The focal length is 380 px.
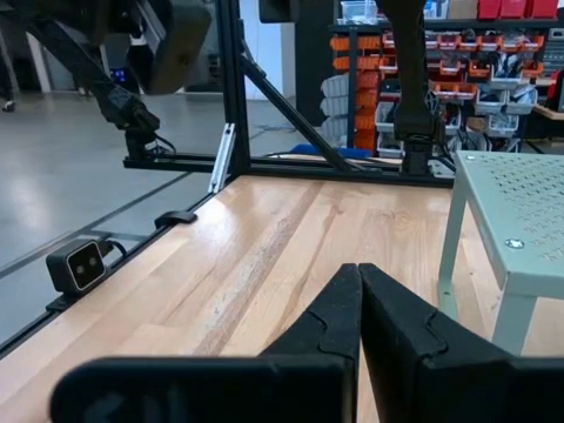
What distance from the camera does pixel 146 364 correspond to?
0.036 metres

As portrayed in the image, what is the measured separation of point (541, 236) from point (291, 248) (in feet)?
1.131

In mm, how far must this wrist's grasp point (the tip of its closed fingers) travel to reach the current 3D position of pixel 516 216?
165

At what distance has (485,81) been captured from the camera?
2040mm

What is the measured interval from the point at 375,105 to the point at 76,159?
3.098 meters

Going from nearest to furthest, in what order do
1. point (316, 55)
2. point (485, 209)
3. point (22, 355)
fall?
1. point (485, 209)
2. point (22, 355)
3. point (316, 55)

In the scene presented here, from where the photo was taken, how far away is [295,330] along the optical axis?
2.61 inches

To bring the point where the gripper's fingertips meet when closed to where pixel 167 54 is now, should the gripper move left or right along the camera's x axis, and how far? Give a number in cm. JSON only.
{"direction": "left", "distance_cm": 7.0}

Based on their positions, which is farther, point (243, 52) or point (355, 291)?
point (243, 52)

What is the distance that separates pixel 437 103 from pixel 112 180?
3292 mm

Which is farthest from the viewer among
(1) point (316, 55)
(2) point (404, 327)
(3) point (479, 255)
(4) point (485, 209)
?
(1) point (316, 55)

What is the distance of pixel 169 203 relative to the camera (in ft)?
9.652

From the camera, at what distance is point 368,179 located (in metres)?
0.736

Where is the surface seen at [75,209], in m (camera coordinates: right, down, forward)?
(-1.477, -0.012, 2.879)

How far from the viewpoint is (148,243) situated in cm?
54.4

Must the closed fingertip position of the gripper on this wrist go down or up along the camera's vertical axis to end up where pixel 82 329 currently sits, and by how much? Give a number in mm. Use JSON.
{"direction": "down", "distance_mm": 95}

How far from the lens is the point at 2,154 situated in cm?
424.6

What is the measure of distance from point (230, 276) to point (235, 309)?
64 millimetres

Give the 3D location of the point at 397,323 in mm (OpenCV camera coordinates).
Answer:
(21, 20, 67)

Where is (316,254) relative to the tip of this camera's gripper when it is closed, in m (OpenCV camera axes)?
(0.025, 0.037, 0.389)

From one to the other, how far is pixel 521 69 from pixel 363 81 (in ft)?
3.371

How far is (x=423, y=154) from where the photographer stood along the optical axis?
2.298ft

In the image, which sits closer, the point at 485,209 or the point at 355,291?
the point at 355,291

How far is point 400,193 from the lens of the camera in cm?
68.2

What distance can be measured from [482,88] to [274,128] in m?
2.814

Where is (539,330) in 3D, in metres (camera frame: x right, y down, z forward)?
(0.245, 0.114, 0.336)

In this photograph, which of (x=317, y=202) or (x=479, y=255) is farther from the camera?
(x=317, y=202)
